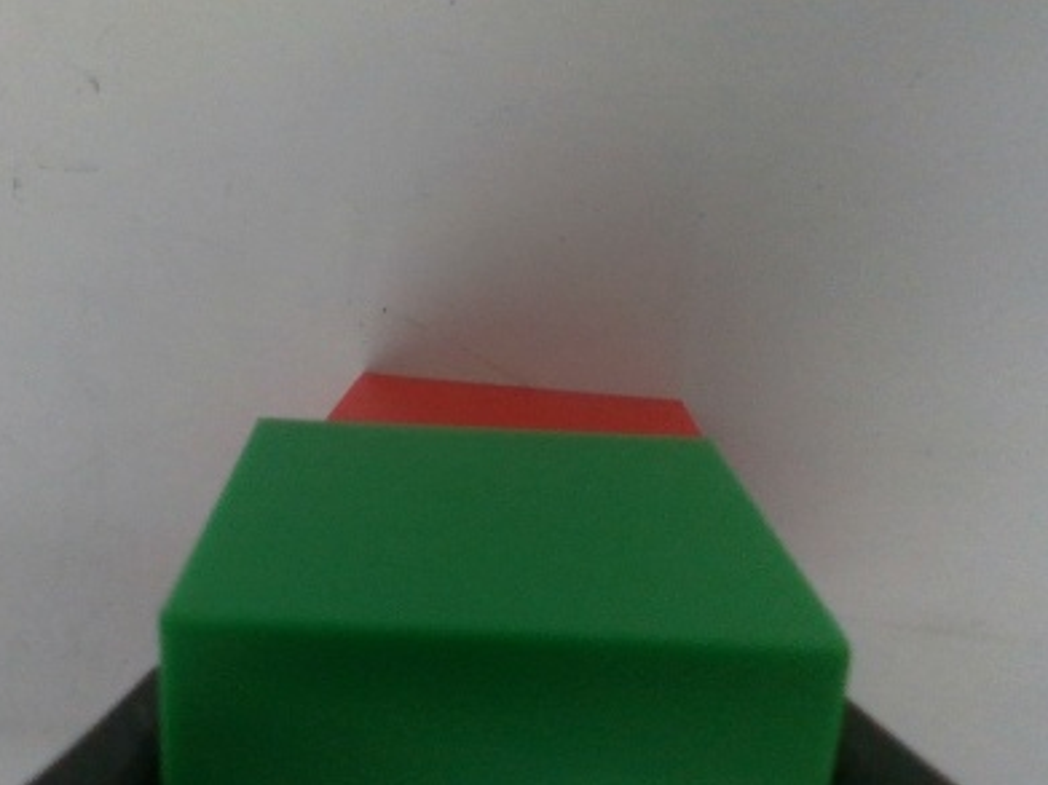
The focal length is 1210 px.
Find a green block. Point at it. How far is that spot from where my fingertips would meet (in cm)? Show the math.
Where the fingertips would meet: at (464, 770), depth ≈ 11.9 cm
Green block: at (502, 679), depth ≈ 8.9 cm
Forward = object depth - fingertip depth = 8.9 - 11.9 = -3.0 cm
Right of the fingertips ≈ 0.1 cm
Down from the fingertips ≈ -1.5 cm
Straight-line distance = sqrt(forward^2 + right^2 + down^2) = sqrt((-3.0)^2 + 0.1^2 + (-1.5)^2) = 3.4 cm
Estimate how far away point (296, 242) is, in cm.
17.5
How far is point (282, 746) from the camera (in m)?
0.090
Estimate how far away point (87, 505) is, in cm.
18.6
